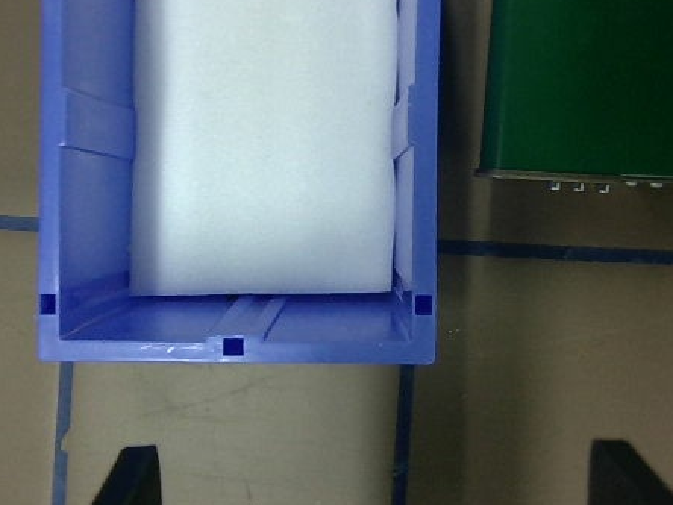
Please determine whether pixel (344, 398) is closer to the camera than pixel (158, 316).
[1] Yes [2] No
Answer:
2
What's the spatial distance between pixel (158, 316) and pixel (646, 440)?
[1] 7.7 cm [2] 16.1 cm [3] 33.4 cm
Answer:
3
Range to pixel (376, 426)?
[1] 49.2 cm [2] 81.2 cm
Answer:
1
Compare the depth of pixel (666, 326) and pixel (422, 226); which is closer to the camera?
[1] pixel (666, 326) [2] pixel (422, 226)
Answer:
2
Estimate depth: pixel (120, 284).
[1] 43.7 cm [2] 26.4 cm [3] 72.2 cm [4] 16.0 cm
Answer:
1
